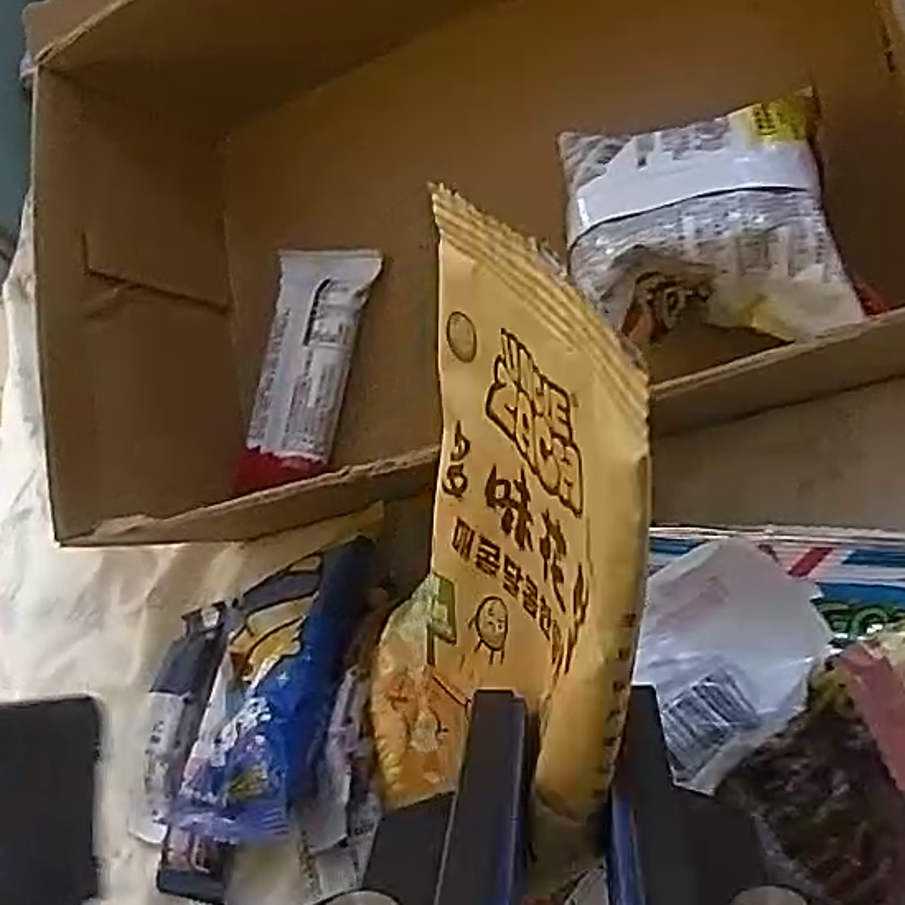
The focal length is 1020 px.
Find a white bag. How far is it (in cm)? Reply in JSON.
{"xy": [704, 225], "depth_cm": 25.1}
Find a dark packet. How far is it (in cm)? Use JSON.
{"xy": [869, 849], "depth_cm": 19.6}
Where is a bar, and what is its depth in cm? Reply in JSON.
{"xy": [309, 368], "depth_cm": 35.9}
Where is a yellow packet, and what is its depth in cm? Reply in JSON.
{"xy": [538, 417], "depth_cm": 10.8}
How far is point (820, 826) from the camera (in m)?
0.198
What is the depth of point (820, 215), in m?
0.250
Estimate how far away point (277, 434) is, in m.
0.360
